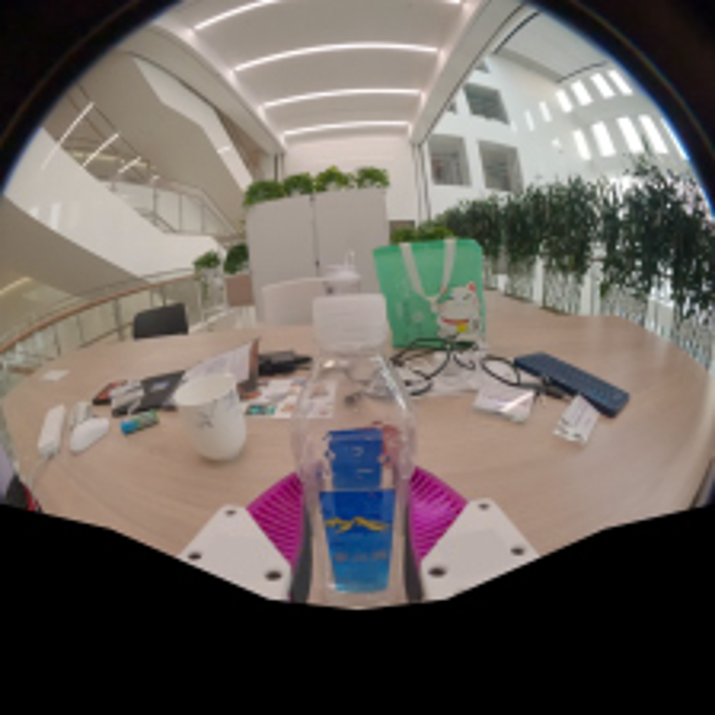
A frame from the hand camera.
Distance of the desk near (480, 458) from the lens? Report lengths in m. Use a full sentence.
The desk near (480, 458) sits 0.30 m from the camera.
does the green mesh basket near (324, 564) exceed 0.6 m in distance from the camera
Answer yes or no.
I'd need a view that shows the green mesh basket, and this one doesn't.
